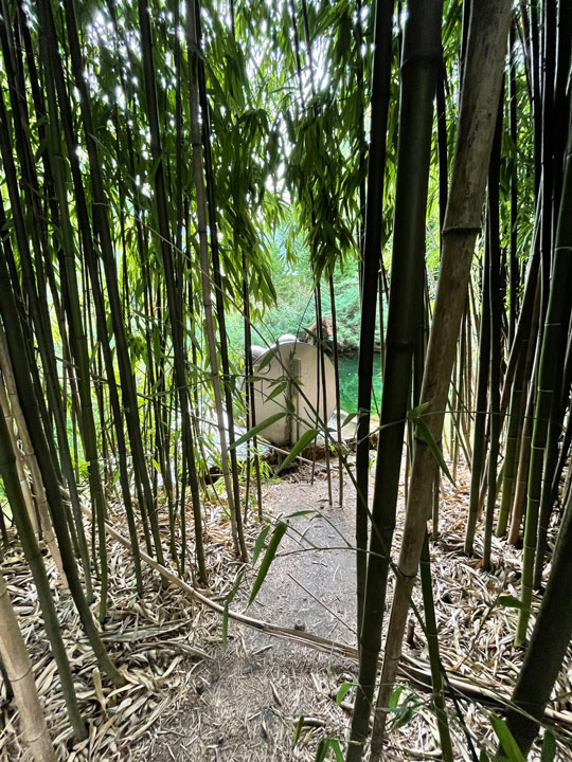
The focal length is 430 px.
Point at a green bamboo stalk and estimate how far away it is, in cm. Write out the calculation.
Location: (78, 326)
Endpoints: (45, 34), (104, 618)
Apparent size = √((104 − 45)² + (618 − 34)²) = 587 px
True size ≈ 242.1 cm
Distance = focal length × true size / apparent size = 430 × 242.1 / 587 = 177.3 cm
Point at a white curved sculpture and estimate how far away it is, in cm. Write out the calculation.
Location: (287, 389)
Endpoints: (289, 445), (295, 337)
Apparent size = √((295 − 289)² + (445 − 337)²) = 108 px
True size ≈ 113.8 cm
Distance = focal length × true size / apparent size = 430 × 113.8 / 108 = 453.1 cm
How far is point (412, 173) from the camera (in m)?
1.101
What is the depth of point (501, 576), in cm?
232.0
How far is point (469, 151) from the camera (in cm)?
106.4
